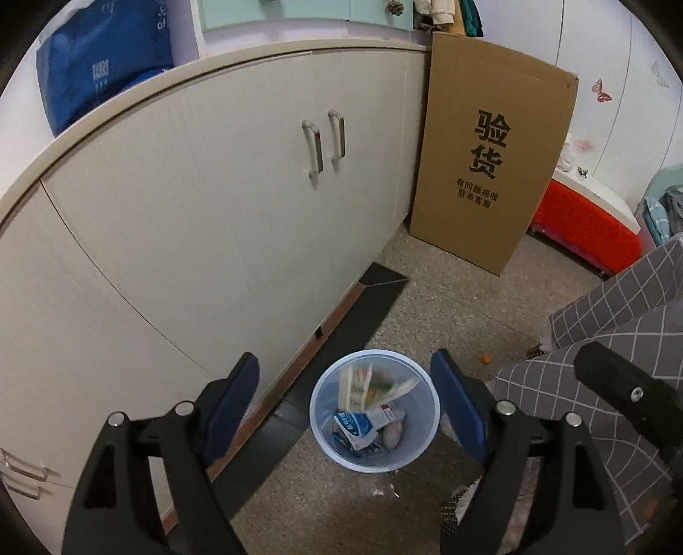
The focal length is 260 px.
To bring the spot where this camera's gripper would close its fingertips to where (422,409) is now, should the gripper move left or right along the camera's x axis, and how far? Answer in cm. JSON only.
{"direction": "right", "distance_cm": 17.0}

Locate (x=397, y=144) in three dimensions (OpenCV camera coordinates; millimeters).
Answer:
(152, -400, 657)

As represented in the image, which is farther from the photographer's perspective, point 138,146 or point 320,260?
point 320,260

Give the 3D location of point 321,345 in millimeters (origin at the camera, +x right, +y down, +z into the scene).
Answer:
(-70, 187, 809)

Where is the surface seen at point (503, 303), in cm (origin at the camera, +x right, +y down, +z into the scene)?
(61.3, 7.0, 86.9)

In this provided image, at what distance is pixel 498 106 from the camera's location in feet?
1.69

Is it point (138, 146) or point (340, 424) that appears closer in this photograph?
point (138, 146)

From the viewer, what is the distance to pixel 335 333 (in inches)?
32.87

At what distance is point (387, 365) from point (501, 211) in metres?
0.66

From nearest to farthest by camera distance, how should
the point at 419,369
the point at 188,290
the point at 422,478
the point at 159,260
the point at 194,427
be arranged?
the point at 194,427 < the point at 159,260 < the point at 188,290 < the point at 419,369 < the point at 422,478

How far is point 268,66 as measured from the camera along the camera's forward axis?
0.24 meters

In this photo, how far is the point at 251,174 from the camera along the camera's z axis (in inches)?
12.51

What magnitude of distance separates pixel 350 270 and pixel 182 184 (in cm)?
58.9

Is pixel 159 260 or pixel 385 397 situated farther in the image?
pixel 385 397

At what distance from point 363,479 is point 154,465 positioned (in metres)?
0.52

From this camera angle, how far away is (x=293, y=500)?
52.1cm

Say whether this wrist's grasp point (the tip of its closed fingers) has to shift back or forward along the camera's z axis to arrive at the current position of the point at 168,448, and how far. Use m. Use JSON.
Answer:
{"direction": "back", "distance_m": 0.081}

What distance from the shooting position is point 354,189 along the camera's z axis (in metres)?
0.58

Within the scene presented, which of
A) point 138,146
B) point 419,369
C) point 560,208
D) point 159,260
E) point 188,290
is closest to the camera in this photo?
point 138,146

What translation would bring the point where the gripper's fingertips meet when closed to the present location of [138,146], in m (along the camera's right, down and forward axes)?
(-0.197, -0.168, 0.037)

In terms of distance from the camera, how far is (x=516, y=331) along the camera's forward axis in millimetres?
796

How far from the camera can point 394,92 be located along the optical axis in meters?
0.51

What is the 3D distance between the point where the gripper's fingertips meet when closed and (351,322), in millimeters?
734

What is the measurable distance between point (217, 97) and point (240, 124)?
0.173 ft

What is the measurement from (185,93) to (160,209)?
0.13 m

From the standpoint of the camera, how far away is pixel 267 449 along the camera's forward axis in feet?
2.02

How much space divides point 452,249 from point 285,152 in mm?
847
